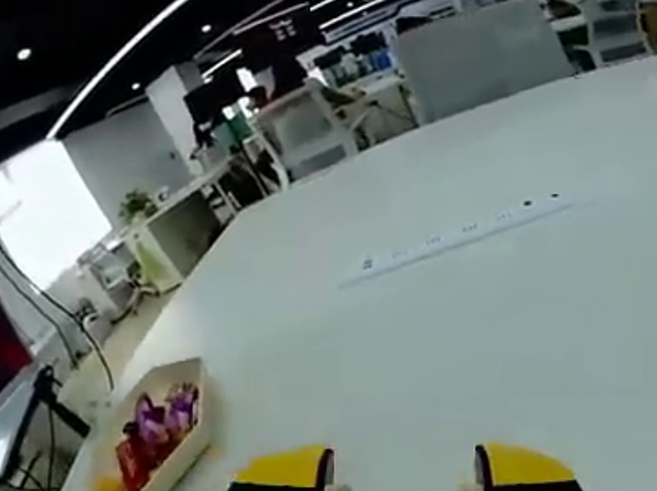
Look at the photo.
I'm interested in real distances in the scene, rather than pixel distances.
[request] Straight-line distance, the point at (428, 239) to the point at (261, 306)? Round it.
[reply] 9 inches
[request] Straight-line distance, the point at (615, 37) to the point at (204, 96)? Round it.
[reply] 143 inches
[request] Straight-line distance, the point at (169, 246) to the point at (533, 239)? Round it.
[reply] 152 inches
[request] Under 90 inches from the camera, the point at (204, 96)? Reply YES or NO.
[reply] NO
[request] How far back from the lens is the point at (169, 246)? Round it.
[reply] 147 inches
[request] Determine whether the point at (533, 239) or the point at (261, 306) is closer to the camera.
[reply] The point at (533, 239)
[request] is the point at (615, 37) further away than 40 inches from cam
Reply YES or NO.
[reply] YES
[request] From this vantage point, how far off is the point at (428, 239)? Round it.
[reply] 17 inches
